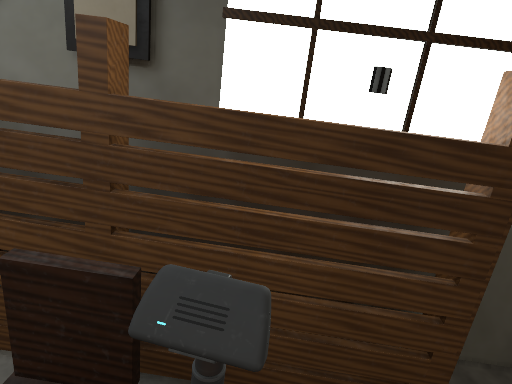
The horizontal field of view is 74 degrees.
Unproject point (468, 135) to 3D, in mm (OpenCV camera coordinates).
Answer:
(1232, -328, 1964)

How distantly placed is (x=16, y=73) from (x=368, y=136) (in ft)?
7.192

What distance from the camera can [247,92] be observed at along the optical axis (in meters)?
1.988

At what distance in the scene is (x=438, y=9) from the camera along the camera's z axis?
1753mm

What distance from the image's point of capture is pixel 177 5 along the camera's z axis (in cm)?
196.4

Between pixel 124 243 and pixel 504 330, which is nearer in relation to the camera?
pixel 124 243

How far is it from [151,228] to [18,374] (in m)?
0.820

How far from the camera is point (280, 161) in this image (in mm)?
2203

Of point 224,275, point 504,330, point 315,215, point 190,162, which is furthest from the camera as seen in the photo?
point 504,330

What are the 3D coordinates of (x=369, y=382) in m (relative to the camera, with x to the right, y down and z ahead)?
(0.662, 1.110, 1.974)

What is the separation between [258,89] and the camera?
1.978m

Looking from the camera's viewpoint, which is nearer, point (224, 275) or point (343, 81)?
point (224, 275)

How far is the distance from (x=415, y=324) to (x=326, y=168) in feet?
3.352

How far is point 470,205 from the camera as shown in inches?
62.37

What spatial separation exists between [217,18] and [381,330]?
1984 mm

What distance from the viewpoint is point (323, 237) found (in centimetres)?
169.5

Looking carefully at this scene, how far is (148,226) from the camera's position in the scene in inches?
69.07

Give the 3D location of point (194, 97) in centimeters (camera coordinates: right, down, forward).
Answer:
(-38.5, -59.1, 212.0)

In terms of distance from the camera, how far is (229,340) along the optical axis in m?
0.409

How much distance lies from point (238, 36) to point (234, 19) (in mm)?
89

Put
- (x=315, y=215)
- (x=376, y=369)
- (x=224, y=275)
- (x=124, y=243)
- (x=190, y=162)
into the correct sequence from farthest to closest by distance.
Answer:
(x=315, y=215) → (x=376, y=369) → (x=124, y=243) → (x=190, y=162) → (x=224, y=275)

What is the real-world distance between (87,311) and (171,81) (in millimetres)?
1397

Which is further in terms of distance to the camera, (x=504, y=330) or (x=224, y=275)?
(x=504, y=330)
